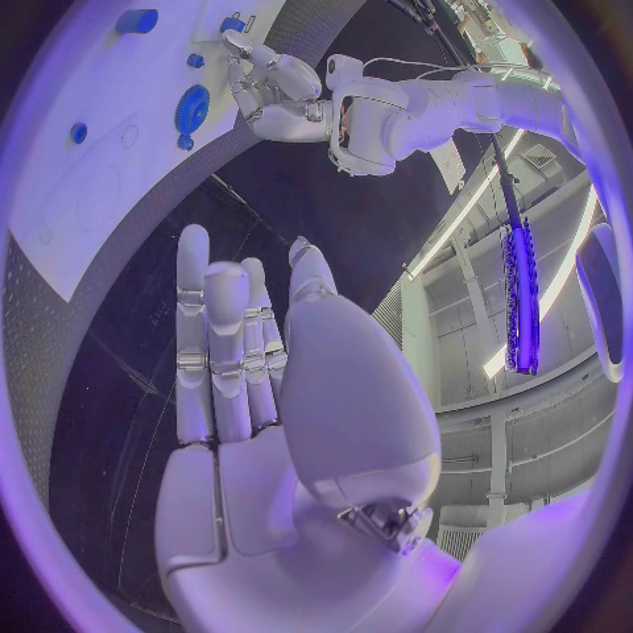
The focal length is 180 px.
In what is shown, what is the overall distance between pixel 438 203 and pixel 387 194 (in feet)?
1.305

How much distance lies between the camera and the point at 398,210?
38.34 inches

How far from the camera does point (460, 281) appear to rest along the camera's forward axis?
7.526 ft

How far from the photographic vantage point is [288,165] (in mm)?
852

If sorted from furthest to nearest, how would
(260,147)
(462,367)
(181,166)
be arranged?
(462,367)
(260,147)
(181,166)

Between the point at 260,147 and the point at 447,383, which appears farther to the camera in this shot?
the point at 447,383

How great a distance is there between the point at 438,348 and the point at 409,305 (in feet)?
3.301

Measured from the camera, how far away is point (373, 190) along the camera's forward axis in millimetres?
923

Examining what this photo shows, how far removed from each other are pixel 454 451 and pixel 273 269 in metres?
2.453

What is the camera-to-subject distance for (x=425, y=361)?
6.787ft

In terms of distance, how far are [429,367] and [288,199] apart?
2403mm

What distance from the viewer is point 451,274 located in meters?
2.446

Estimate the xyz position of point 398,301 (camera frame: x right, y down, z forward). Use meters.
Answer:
(1.028, -0.133, 1.935)

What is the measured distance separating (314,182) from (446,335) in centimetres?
278.5

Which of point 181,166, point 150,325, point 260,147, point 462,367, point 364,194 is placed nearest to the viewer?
point 181,166

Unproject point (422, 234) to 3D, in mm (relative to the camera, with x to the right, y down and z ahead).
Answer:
(770, -451, 1040)

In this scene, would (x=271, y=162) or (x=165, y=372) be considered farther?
(x=271, y=162)

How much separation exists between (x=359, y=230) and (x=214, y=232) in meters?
0.845

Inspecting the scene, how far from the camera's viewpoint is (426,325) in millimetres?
2352

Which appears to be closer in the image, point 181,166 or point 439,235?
point 181,166

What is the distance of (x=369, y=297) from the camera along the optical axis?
1.280 meters

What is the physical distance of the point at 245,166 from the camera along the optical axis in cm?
79.0

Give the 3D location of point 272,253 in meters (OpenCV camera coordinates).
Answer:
(-0.226, -0.288, 1.000)
